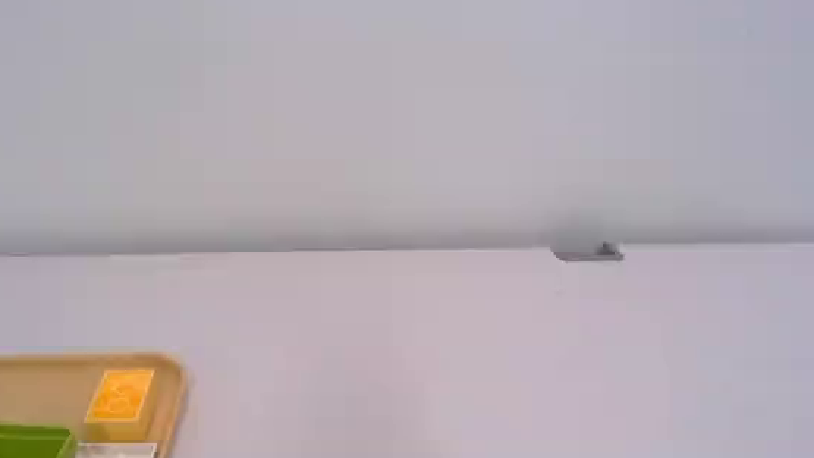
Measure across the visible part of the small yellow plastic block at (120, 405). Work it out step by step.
Physical size ≈ 3.6 cm
Edge pixels: (90, 405), (150, 405)
Size in pixels = 150 - 90 = 60 px
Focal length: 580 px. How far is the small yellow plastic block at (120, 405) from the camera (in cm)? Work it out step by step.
Distance = focal length * physical size / size in pixels = 580 * 3.6 / 60 = 34.8 cm
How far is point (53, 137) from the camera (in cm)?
52.4
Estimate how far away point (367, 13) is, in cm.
48.2
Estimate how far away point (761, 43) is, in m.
0.510
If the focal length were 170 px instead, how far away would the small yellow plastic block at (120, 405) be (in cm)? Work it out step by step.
Distance = focal length * physical size / size in pixels = 170 * 3.6 / 60 = 10.2 cm
